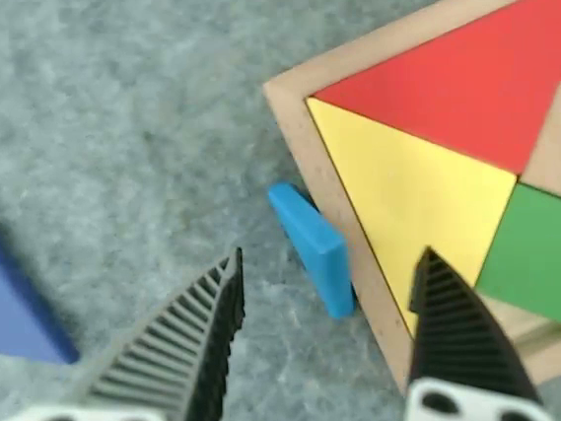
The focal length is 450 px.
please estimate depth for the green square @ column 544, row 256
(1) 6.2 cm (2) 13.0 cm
2
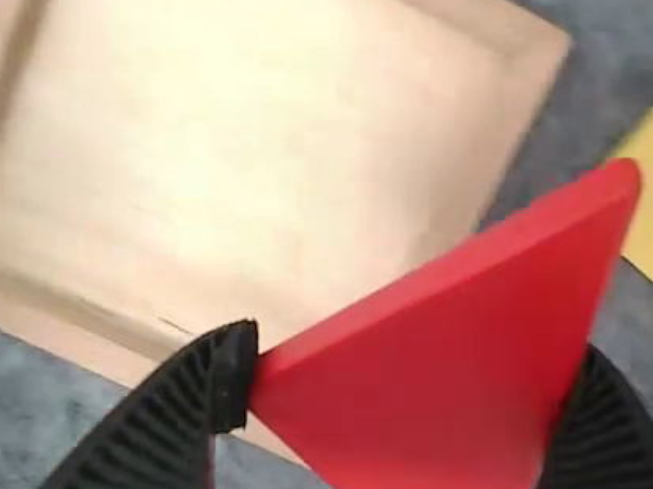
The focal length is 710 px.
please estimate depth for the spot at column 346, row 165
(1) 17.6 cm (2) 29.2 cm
1
